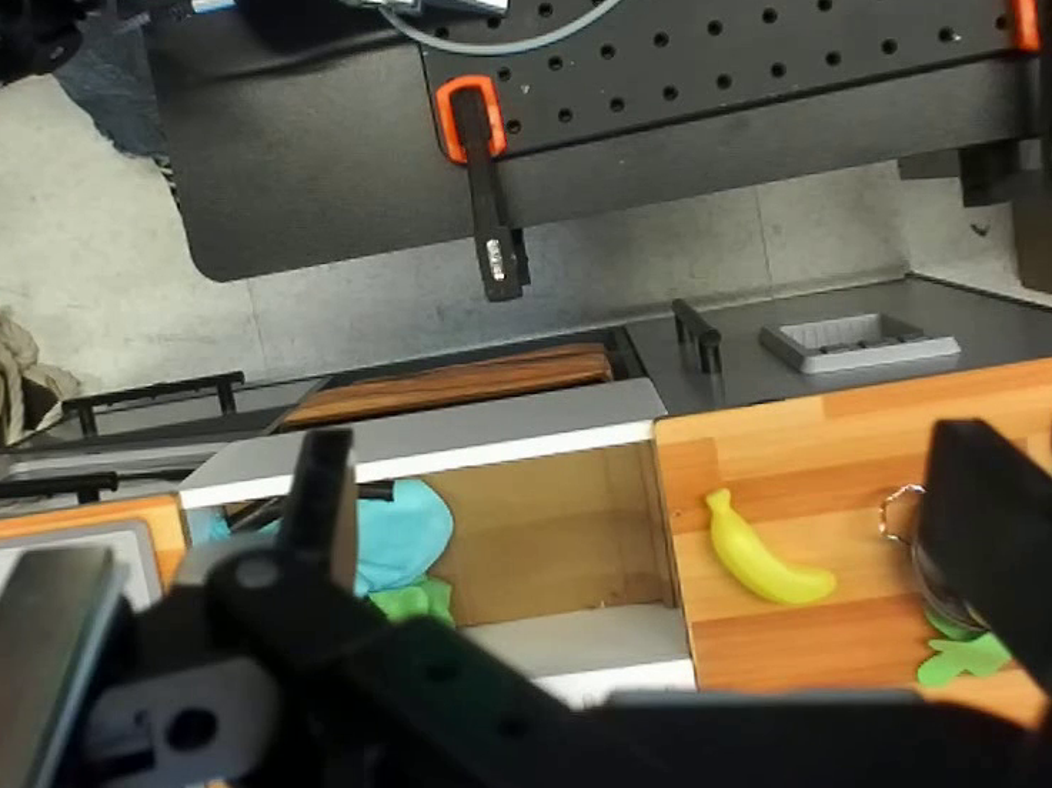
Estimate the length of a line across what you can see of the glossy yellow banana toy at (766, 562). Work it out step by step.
Physical span ≈ 8.2 cm
Edges: (711, 518), (816, 601)
Span in pixels = √((816 - 711)² + (601 - 518)²) = 134 px
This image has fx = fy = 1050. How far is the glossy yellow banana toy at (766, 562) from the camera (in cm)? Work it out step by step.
Distance = focal length · physical span / span in pixels = 1050 · 8.2 / 134 = 64.3 cm
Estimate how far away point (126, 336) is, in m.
1.371
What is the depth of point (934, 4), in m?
0.516
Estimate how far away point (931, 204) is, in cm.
123.5
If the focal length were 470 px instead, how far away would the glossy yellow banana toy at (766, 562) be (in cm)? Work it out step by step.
Distance = focal length · physical span / span in pixels = 470 · 8.2 / 134 = 28.8 cm
